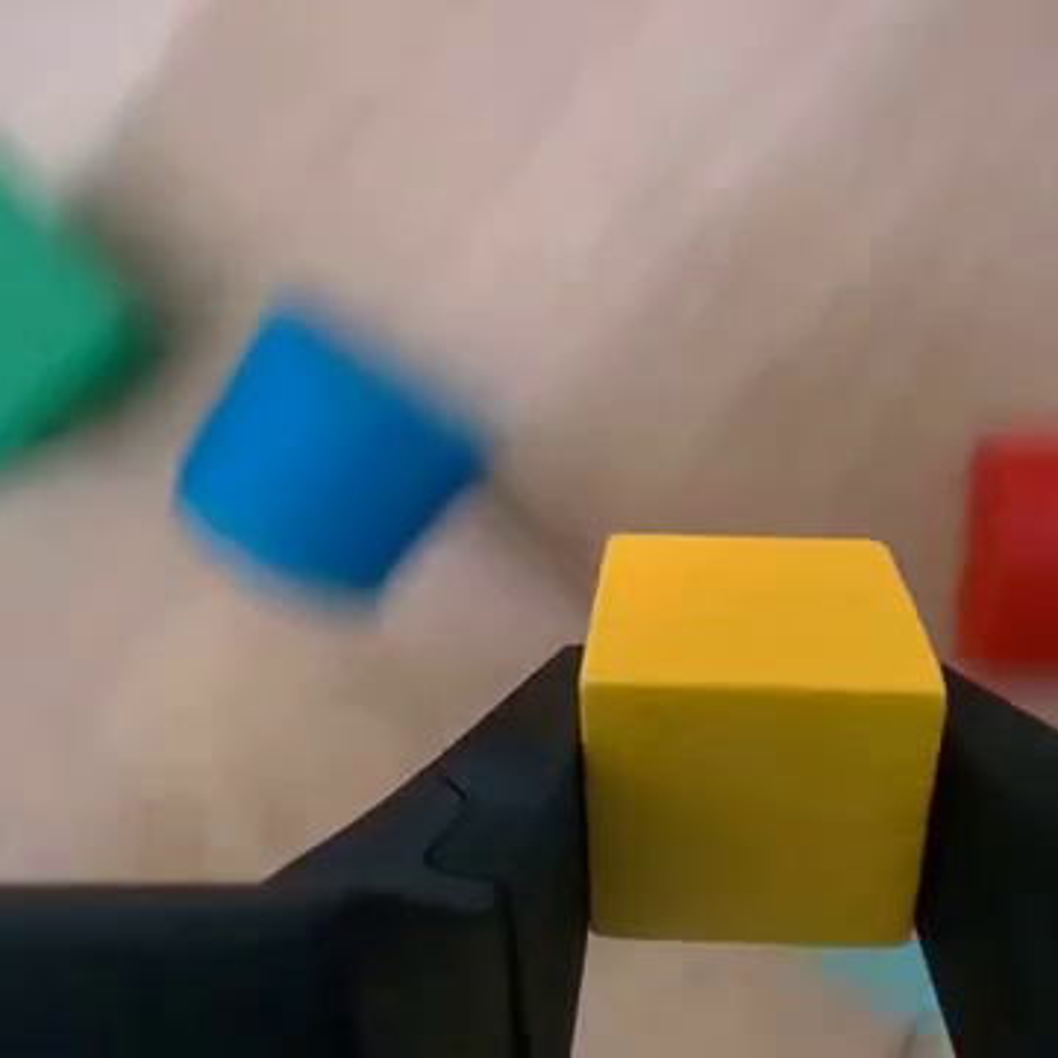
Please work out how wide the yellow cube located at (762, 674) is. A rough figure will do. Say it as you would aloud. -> Three centimetres.
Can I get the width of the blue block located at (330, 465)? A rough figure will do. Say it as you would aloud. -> Three centimetres.
